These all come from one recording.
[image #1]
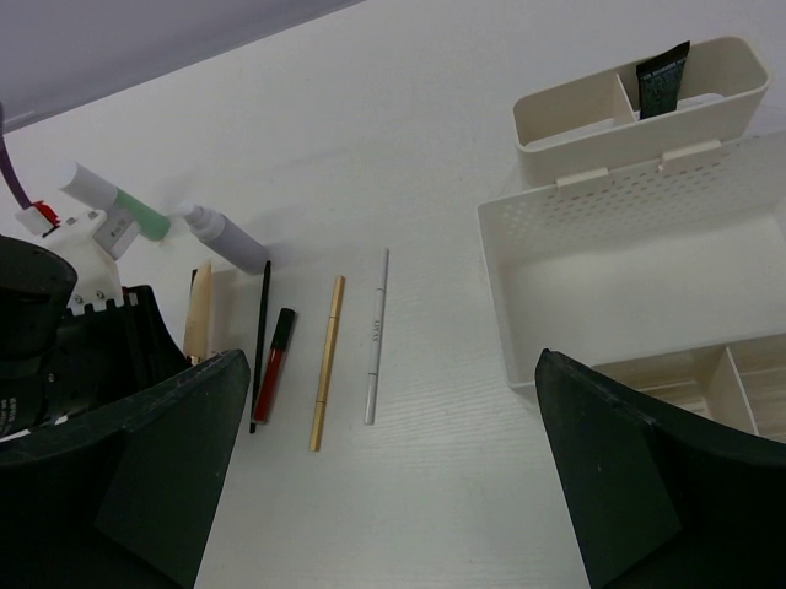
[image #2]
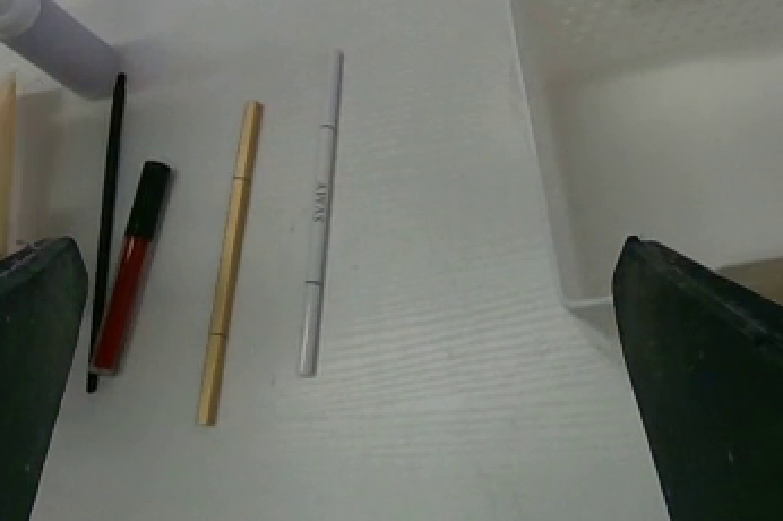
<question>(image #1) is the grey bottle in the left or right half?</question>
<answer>Left</answer>
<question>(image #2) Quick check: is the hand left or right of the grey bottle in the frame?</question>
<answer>Right</answer>
